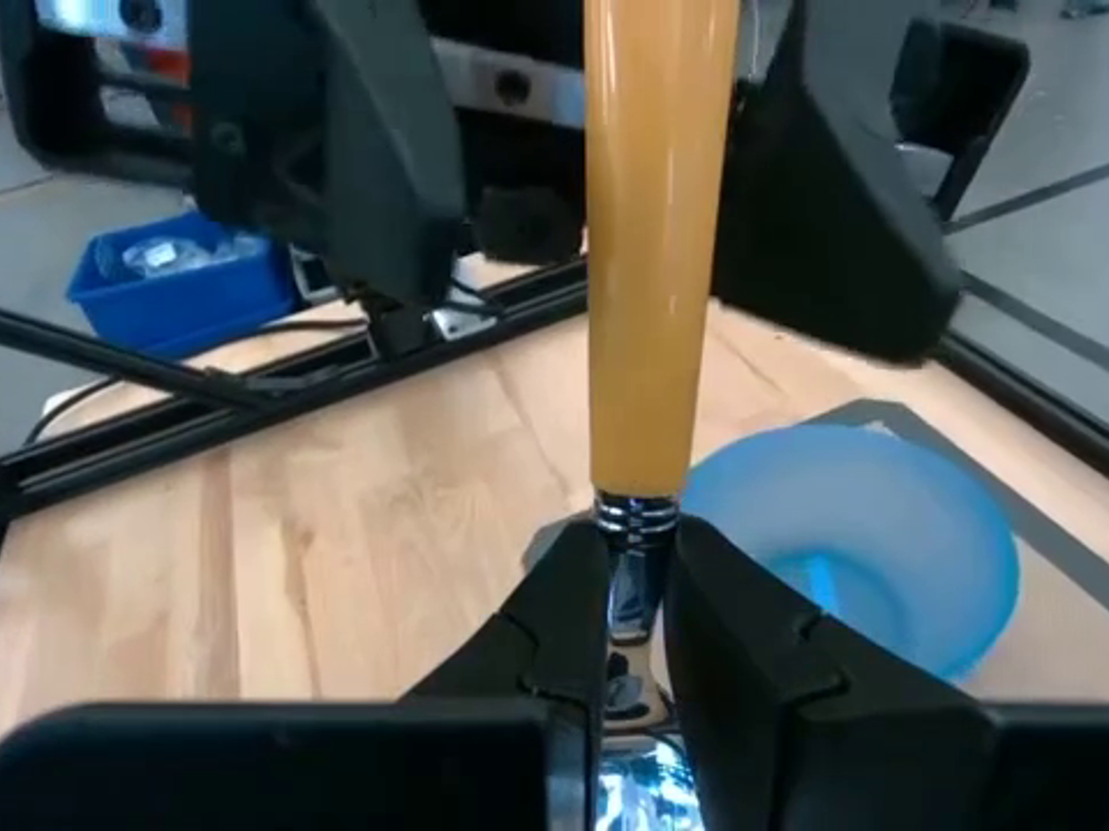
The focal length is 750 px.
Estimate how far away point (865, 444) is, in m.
0.429
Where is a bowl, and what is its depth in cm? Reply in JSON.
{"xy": [862, 555], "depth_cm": 43.8}
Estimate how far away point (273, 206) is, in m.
0.123
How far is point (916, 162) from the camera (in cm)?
15.6
